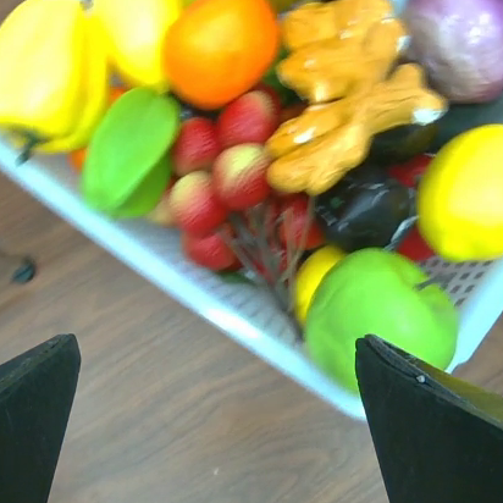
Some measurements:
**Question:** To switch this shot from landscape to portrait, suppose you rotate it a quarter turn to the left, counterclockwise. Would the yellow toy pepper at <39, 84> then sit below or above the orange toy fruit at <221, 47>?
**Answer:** below

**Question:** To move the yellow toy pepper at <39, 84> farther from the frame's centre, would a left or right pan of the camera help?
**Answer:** right

